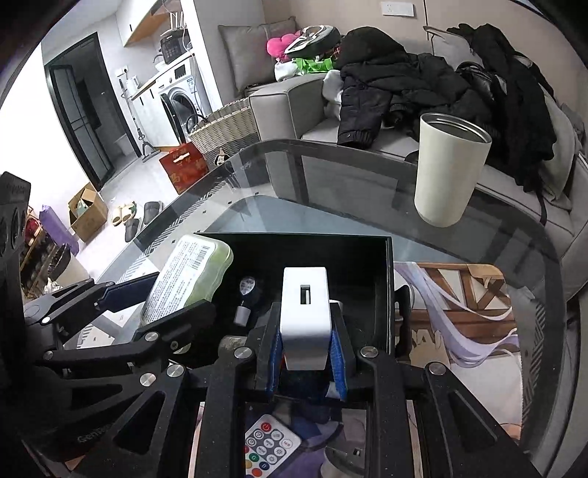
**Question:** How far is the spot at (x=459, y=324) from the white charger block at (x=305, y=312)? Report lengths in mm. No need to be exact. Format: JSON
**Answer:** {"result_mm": 171}

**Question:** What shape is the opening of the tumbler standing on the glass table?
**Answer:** The tumbler's opening is round.

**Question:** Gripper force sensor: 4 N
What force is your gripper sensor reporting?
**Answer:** My gripper force sensor is reporting 4 N.

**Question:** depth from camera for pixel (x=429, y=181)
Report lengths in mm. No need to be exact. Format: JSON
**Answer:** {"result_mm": 219}

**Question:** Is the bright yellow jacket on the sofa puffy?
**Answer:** The puffy jacket on the sofa is black, not yellow.

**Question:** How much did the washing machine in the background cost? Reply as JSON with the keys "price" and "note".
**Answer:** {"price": null, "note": "I can't tell the washing machine's price from a photo."}

